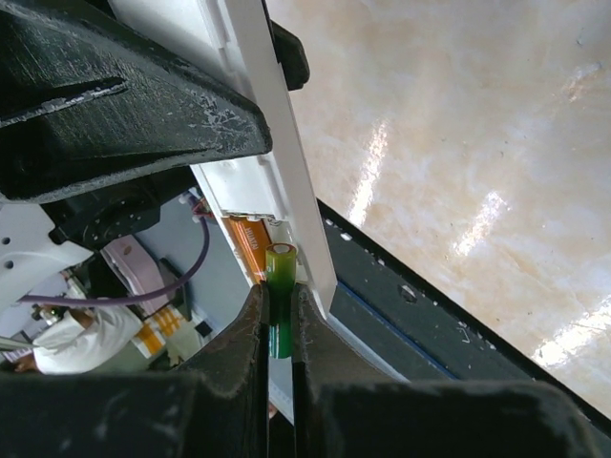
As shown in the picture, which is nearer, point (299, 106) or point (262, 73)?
point (262, 73)

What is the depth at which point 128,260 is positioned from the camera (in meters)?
0.801

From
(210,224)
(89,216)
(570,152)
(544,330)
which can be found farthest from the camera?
(210,224)

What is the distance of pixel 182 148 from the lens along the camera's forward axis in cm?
10.4

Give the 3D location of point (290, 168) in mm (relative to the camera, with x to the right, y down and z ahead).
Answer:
(-4, -17, 118)

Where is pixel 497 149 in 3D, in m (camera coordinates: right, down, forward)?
(0.094, -0.039, 0.205)

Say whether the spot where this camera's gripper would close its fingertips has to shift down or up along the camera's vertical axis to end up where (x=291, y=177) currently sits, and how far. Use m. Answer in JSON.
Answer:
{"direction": "up", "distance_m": 0.036}

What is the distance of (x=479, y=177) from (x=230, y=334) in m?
0.176

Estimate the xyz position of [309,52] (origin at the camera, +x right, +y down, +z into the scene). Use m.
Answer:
(0.002, -0.108, 0.253)

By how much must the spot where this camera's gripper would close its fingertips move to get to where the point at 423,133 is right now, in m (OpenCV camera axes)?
(0.073, -0.075, 0.081)

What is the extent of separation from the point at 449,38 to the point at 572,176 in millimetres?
84

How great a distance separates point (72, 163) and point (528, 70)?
17.8 centimetres

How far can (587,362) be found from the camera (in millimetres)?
239

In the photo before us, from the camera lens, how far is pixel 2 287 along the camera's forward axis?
0.326 meters

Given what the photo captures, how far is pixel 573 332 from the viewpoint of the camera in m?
0.234

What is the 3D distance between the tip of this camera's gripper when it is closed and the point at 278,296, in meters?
0.020

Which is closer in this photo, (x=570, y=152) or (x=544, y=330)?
(x=570, y=152)

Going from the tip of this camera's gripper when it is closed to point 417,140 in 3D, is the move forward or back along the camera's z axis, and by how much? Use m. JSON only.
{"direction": "forward", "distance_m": 0.086}

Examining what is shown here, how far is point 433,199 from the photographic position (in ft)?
0.826

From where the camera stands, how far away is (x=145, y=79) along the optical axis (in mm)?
92

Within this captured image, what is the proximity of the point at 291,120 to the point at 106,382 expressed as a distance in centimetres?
9.3

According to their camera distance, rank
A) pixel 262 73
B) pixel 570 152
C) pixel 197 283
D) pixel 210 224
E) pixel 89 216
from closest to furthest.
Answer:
pixel 262 73, pixel 570 152, pixel 89 216, pixel 210 224, pixel 197 283

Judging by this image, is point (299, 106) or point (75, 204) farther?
point (75, 204)

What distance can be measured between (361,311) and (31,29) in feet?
1.060

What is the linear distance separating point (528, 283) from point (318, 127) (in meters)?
0.163

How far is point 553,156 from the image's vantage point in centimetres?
18.9

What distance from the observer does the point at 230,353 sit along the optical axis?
8.2 centimetres
